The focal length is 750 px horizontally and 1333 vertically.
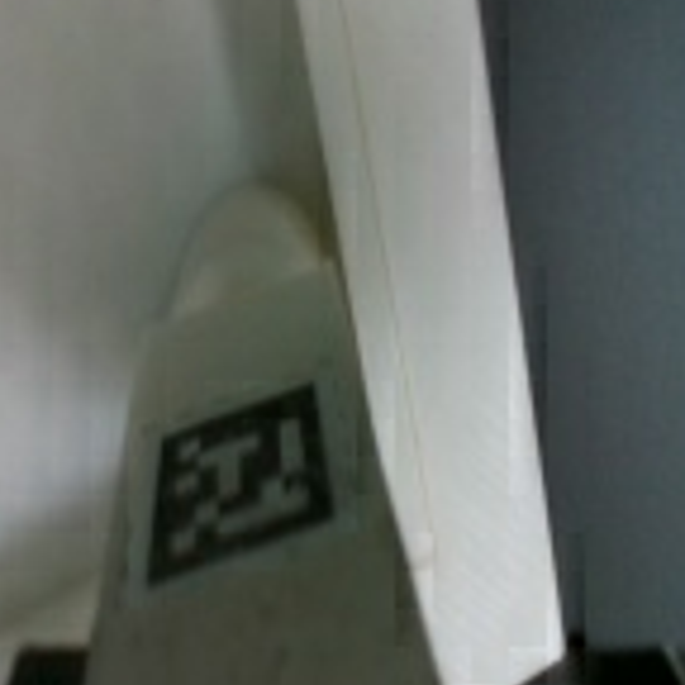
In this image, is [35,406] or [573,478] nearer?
[35,406]

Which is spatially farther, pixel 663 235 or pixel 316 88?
pixel 663 235

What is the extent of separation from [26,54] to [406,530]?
0.085 m

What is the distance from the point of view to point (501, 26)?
0.484 feet

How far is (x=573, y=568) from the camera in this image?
0.566 ft

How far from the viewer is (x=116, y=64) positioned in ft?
0.448

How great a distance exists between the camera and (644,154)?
156 millimetres

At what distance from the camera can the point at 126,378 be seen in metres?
0.148

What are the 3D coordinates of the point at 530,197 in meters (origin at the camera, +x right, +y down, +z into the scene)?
(0.038, -0.017, 0.155)

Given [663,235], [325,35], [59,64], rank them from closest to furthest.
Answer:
[325,35]
[59,64]
[663,235]

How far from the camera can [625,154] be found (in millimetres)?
155

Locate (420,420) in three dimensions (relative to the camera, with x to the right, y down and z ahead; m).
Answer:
(0.013, 0.008, 0.130)

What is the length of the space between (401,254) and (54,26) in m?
0.068

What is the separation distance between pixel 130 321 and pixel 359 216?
0.170 feet

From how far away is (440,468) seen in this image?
13.2cm

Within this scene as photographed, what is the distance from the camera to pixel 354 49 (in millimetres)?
116

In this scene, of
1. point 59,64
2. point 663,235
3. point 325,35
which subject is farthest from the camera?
point 663,235

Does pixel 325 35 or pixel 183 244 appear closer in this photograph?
pixel 325 35

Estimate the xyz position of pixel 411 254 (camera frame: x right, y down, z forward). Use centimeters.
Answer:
(1.1, -0.8, 12.4)

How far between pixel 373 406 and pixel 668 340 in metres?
0.073

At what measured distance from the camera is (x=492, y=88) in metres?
0.150

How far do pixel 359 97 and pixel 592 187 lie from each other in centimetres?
6.1
